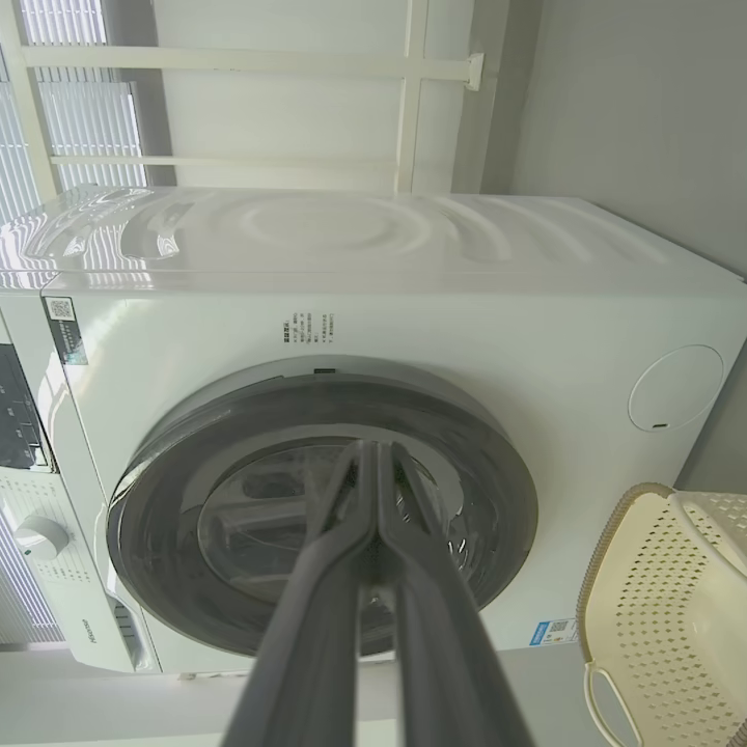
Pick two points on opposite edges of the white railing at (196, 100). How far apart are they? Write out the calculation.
Actual size ≈ 89.0 cm
Edges: (15, 100), (418, 100)
Apparent size = 418 − 15 = 403 px
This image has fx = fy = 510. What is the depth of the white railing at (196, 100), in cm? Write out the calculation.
Distance from the camera = focal length × actual size ÷ apparent size = 510 × 89.0 ÷ 403 = 112.6 cm
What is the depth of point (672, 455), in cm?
60.1
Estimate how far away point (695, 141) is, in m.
0.617
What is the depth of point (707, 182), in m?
0.601
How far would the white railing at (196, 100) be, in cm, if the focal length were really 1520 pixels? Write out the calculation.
Distance from the camera = focal length × actual size ÷ apparent size = 1520 × 89.0 ÷ 403 = 335.7 cm
